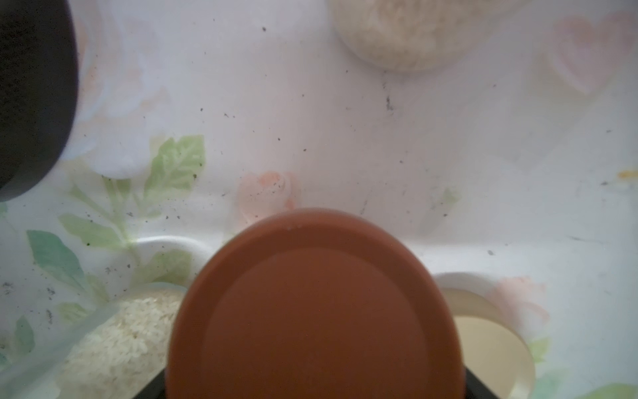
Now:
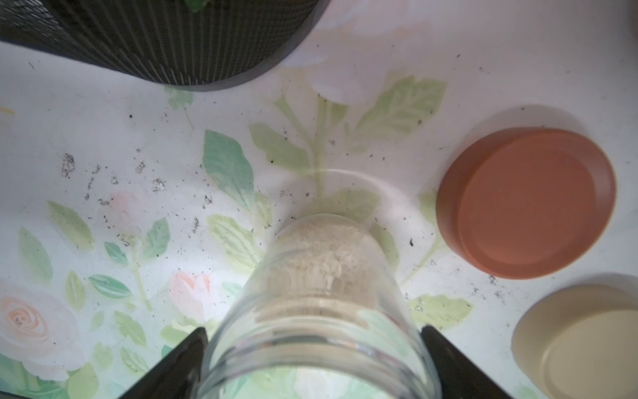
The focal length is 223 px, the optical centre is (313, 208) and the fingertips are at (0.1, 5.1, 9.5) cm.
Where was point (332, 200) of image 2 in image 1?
[151, 266]
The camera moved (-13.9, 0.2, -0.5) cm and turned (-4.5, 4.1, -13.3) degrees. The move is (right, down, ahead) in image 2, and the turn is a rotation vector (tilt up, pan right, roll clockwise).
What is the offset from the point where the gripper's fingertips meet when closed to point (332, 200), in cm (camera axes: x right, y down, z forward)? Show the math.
In image 1: (151, 266)
Lens distortion: small
Without the rotation = (151, 266) rotated by (4.5, -4.1, 13.3) degrees = (120, 208)
Disparity in x = 120 − 332 = -212 px
Pixels from centre = 120 − 313 = -193 px
Depth = (focal length × move right − pixels from centre × move ahead) / disparity = (223 × (-13.9) − (-193) × (-0.5)) / (-212) = (-3099.7 − 96.5) / (-212) = -3196.2 / (-212) = 15.1 cm
Right of the camera = (x − centre x) × depth / focal length = (332 − 313) × 15.1 / 223 = 1.3 cm
Down from the camera = (y − centre y) × depth / focal length = (200 − 208) × 15.1 / 223 = -0.5 cm
From the fingertips = (right, down, depth) − fingertips = (1.3, -0.5, 15.1) − (0.1, 5.1, 9.5) = (1.2, -5.6, 5.6) cm
Would the fingertips close on that exact spot? no
